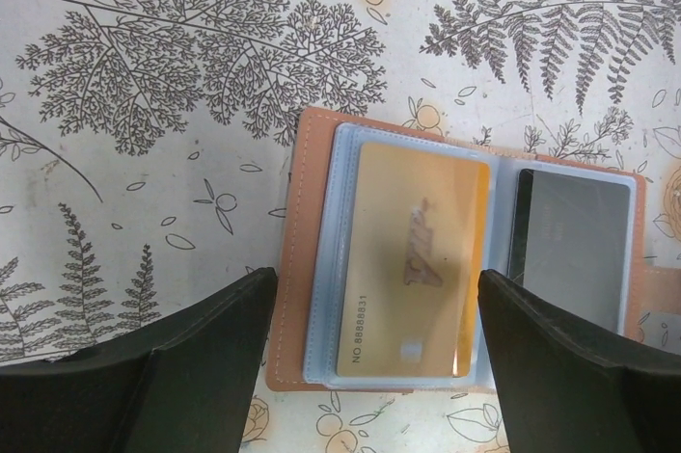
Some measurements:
- Within 0.05 m, is the end effector aimed at the card holder located at [338, 135]?
- Yes
- The gripper tips — how far from the gold card located at [420, 206]?
- About 0.031 m
- Determine the axial distance between the fingertips and the card holder located at [338, 135].
- About 0.045 m
